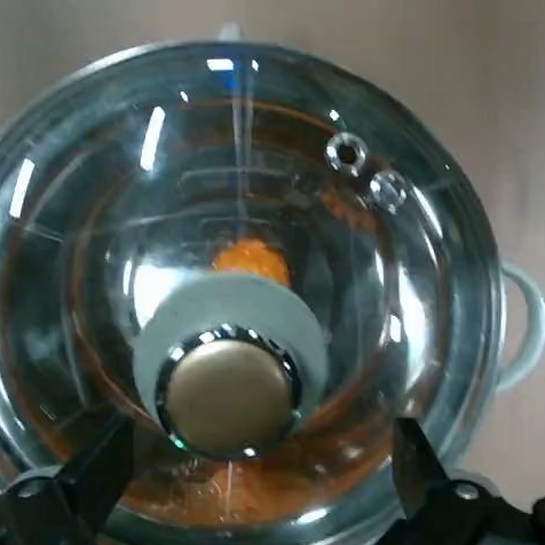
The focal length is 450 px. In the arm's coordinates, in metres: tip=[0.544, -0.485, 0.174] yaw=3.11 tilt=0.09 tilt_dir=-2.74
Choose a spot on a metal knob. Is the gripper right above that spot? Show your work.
Metal knob: pixel (227, 394)
Spot straight below the gripper: (265, 425)
Offset right in the picture ≈ -0.011 m
Offset up in the picture ≈ 0.022 m
Picture right, in the arm's axes = (cos(yaw), sin(yaw)) = (cos(3.11), sin(3.11)) = (-1.000, 0.032)
Picture up, in the arm's axes = (-sin(yaw), cos(yaw)) = (-0.032, -1.000)
Move = offset right × picture right + offset up × picture up = -0.011 × (-1.000, 0.032) + 0.022 × (-0.032, -1.000) = (0.010, -0.022) m
Goal = tip + move = (0.544, -0.485) + (0.010, -0.022) = (0.554, -0.507) m
Length of the move = √(0.010² + (-0.022)²) = 0.024 m
Lined up (within 0.02 m)? 0.024 ≥ 0.02, so no
